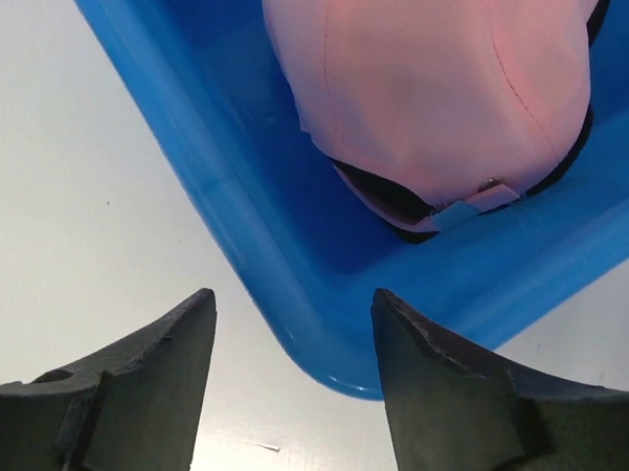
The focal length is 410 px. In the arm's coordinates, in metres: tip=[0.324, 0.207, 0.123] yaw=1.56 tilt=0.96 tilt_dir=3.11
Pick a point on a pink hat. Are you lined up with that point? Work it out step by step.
Pink hat: at (444, 107)
Going straight down, the gripper lands at: (292, 296)
Error right in the image ≈ 0.065 m
Error up in the image ≈ 0.079 m
Image right, in the arm's axes = (cos(yaw), sin(yaw)) = (cos(1.56), sin(1.56)) = (0.011, 1.000)
Image up, in the arm's axes = (-sin(yaw), cos(yaw)) = (-1.000, 0.011)
Move = error right * image right + error up * image up = 0.065 * (0.011, 1.000) + 0.079 * (-1.000, 0.011) = (-0.078, 0.066) m
New position = tip + move = (0.324, 0.207) + (-0.078, 0.066) = (0.246, 0.273) m
Length of the move = sqrt((-0.078)^2 + 0.066^2) = 0.102 m
Lined up (within 0.02 m)? 0.102 >= 0.02, so no
